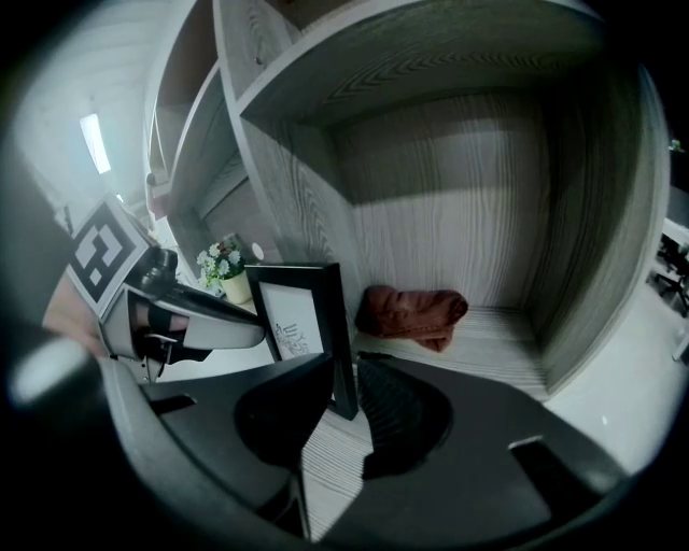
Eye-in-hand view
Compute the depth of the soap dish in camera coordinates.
I can't find the soap dish in this picture.

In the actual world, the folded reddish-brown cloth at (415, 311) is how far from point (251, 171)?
Straight line: 23.0 centimetres.

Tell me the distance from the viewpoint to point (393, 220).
20.0 centimetres.

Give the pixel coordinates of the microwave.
This photo doesn't show any microwave.

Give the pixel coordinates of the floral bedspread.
There isn't a floral bedspread in this view.

